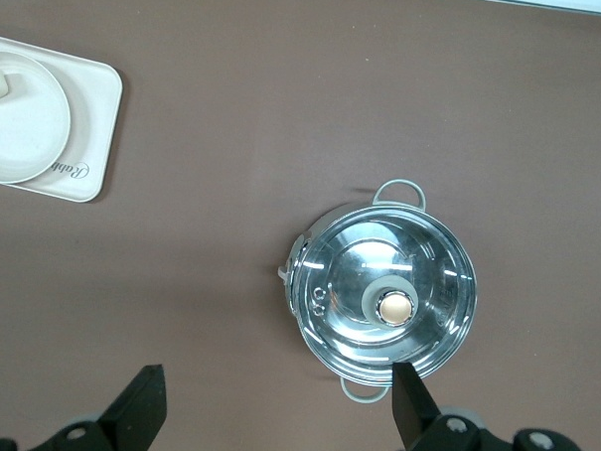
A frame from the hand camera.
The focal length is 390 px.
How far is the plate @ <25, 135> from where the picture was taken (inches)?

~23.9 inches.

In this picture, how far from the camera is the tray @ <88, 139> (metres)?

~0.610 metres.

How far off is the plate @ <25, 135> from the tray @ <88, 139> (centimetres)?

~9.9 centimetres.

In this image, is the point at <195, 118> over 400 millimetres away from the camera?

Yes.

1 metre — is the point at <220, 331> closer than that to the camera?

Yes.

